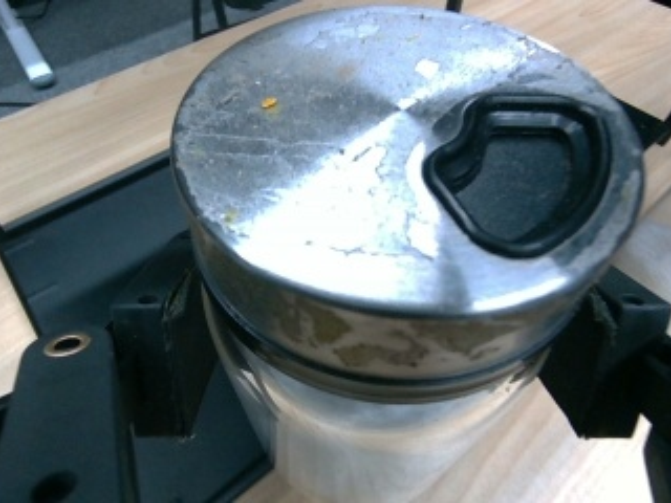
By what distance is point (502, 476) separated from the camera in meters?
0.19

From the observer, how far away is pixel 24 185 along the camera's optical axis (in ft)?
0.93

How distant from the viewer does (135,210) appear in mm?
267

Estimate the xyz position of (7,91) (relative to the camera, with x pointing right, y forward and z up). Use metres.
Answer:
(-1.205, 1.642, 0.590)

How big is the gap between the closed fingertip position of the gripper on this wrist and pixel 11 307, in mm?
208

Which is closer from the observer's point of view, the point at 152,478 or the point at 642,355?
the point at 642,355

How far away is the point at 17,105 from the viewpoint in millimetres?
1583

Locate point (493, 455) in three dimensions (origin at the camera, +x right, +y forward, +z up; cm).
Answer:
(6.7, 19.1, -8.6)

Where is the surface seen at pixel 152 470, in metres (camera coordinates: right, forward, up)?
(-0.075, 0.184, -0.090)

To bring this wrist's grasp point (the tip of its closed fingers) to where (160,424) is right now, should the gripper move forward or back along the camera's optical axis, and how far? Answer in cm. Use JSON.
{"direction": "back", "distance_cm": 3.5}

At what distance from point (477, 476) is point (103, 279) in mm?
202

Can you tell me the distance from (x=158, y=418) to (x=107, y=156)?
0.885ft

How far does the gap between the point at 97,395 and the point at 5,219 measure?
26.6cm

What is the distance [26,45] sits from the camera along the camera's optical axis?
5.769 feet

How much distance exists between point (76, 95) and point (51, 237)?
149 mm

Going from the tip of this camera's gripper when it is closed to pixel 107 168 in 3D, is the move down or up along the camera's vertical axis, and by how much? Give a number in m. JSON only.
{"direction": "up", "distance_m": 0.061}

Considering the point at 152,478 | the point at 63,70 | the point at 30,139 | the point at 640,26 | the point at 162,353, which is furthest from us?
the point at 63,70

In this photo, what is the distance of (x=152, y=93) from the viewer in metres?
0.35

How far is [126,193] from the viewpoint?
0.903ft

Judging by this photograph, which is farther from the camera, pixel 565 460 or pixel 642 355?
pixel 565 460

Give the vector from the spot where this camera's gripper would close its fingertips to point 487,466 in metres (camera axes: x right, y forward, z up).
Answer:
(0.055, 0.075, -0.082)

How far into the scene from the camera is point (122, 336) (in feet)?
0.24

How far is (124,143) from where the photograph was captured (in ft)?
1.01

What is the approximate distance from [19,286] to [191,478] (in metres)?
0.14

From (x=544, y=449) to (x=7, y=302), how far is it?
0.869ft

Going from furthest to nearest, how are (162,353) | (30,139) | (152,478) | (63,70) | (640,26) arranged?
(63,70)
(640,26)
(30,139)
(152,478)
(162,353)

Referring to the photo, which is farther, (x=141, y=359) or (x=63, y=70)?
(x=63, y=70)
